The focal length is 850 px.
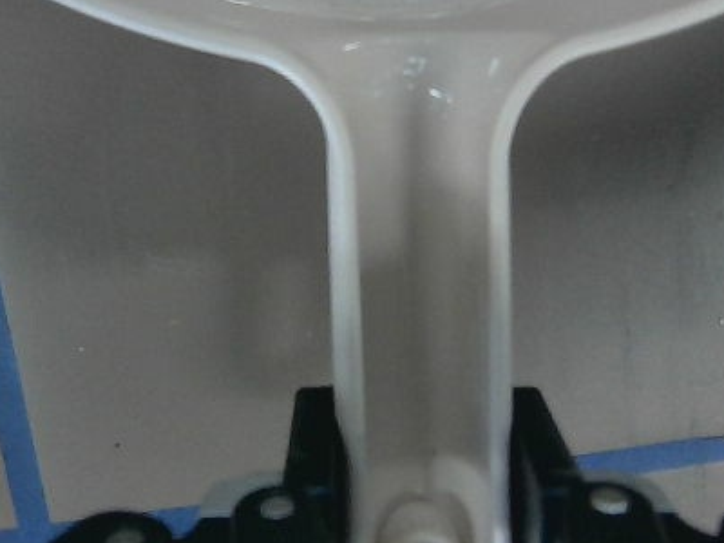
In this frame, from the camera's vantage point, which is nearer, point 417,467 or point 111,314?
point 417,467

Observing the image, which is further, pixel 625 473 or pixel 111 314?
pixel 625 473

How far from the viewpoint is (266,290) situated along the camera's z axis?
24.9 centimetres

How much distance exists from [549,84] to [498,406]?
12.4 cm

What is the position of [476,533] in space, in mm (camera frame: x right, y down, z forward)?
(20, 45, 149)

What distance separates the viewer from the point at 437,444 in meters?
0.151

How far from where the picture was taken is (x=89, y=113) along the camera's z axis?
231 millimetres

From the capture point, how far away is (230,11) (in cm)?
16.3

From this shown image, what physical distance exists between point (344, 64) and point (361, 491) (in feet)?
0.242

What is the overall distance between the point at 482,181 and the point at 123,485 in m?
0.172

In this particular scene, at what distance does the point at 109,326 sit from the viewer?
248 millimetres

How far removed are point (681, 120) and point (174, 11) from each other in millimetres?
161

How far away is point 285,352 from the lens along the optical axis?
0.255 metres

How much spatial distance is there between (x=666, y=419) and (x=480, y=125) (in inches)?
6.56

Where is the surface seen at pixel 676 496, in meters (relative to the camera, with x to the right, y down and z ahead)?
(0.103, 0.074, 0.281)

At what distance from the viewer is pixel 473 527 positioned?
149 millimetres

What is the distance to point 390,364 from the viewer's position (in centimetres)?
14.8

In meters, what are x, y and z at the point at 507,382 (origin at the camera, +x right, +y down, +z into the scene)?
(0.025, 0.019, 0.146)

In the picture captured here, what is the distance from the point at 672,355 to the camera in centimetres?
26.7

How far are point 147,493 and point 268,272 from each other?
0.080 metres

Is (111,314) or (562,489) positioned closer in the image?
(562,489)

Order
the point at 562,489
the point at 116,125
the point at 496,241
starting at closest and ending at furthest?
the point at 562,489
the point at 496,241
the point at 116,125

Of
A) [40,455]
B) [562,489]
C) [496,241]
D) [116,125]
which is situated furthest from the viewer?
[40,455]
